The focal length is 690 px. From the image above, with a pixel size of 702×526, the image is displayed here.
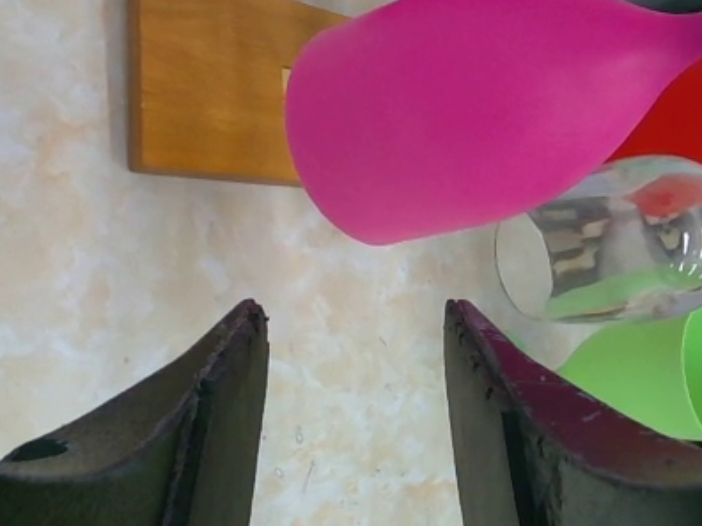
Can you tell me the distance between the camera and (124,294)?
37.1 cm

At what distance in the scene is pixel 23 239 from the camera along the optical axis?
1.122 ft

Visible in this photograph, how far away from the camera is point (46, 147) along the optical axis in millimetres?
355

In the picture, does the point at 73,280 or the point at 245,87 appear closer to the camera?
the point at 73,280

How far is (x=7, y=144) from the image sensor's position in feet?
1.126

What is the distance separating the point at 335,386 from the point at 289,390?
0.117ft

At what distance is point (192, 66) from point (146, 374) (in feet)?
0.572

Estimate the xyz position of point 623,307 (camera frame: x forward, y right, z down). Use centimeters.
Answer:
(28.1, 11.1, 1.8)

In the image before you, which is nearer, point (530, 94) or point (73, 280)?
point (530, 94)

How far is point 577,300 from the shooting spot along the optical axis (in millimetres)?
294

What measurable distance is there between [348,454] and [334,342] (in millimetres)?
71

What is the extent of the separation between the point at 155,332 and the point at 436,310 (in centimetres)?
22.1

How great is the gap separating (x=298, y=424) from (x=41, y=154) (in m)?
0.214

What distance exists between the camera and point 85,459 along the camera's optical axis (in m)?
0.069

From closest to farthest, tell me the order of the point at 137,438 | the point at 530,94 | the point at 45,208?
the point at 137,438 → the point at 530,94 → the point at 45,208

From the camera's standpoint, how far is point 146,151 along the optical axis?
369mm

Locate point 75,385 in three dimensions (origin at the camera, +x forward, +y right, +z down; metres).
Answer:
(0.349, -0.138, 0.061)

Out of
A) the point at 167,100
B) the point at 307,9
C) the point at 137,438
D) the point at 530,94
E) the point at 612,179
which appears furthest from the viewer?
the point at 307,9

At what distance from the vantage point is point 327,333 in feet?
1.484

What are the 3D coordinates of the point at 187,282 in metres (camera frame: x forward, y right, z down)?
(0.395, -0.093, 0.011)

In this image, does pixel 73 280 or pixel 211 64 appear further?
pixel 211 64

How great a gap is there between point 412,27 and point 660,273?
0.457 feet

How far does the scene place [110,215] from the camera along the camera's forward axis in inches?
14.65
